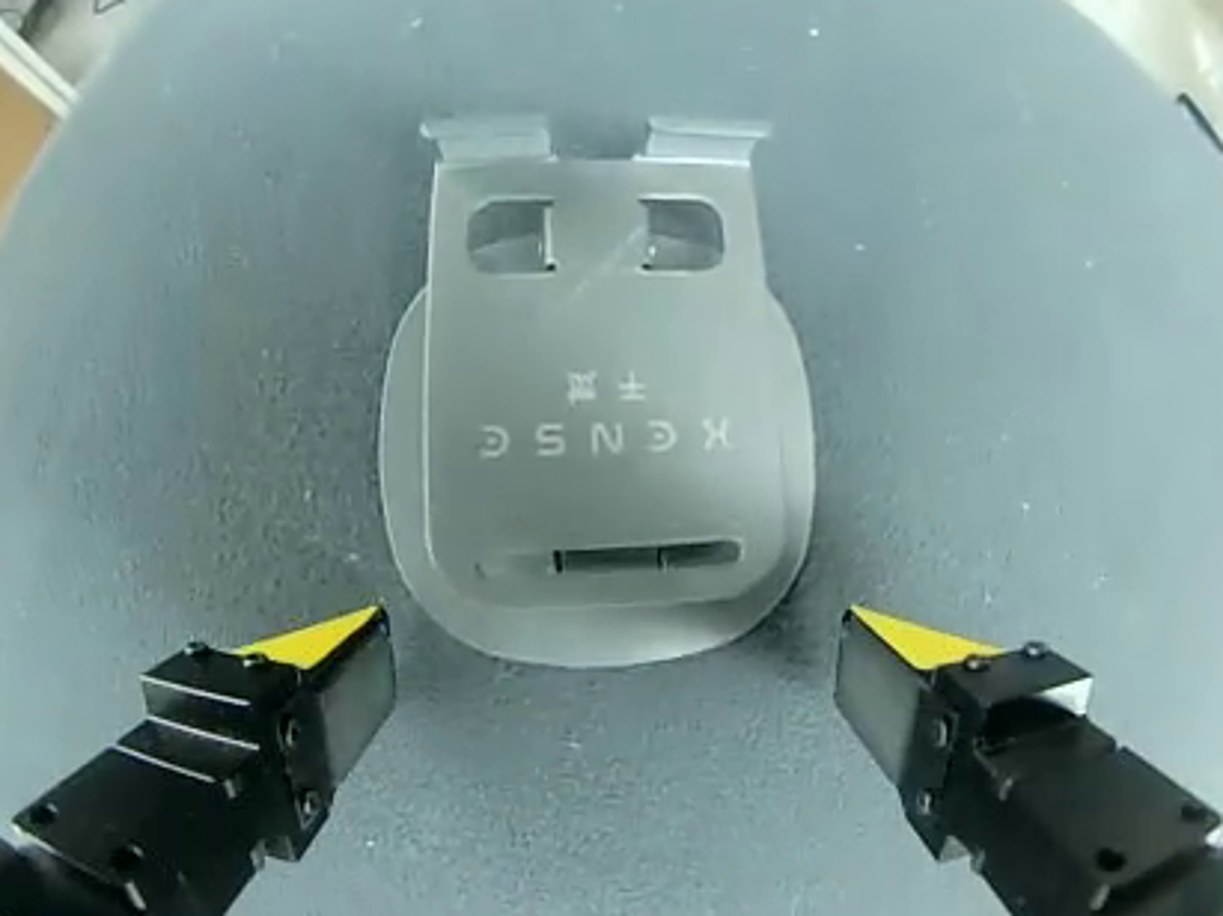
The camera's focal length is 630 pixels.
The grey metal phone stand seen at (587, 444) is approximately 9 centimeters in width.
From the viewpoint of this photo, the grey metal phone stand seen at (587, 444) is 10 centimeters away.
